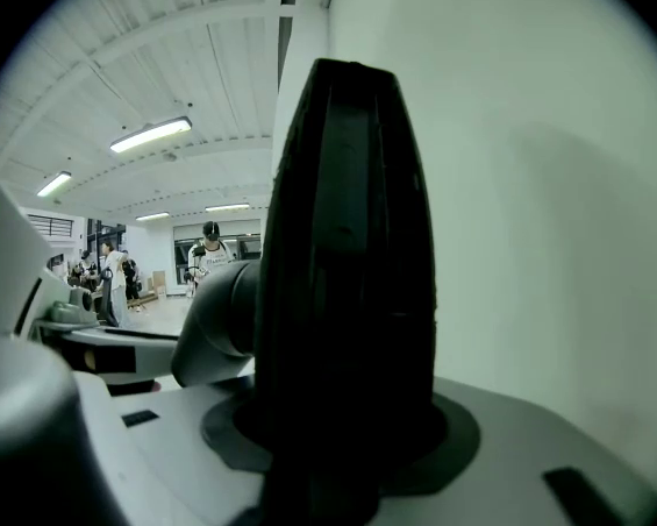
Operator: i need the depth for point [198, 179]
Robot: 3.26 m
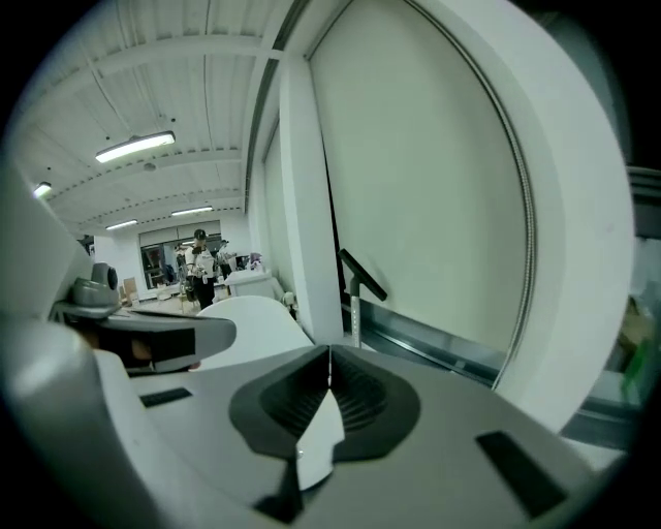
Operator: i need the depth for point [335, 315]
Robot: 0.90 m
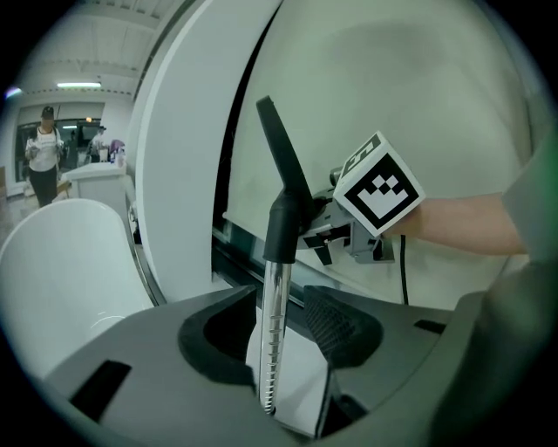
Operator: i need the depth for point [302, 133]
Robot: 0.23 m
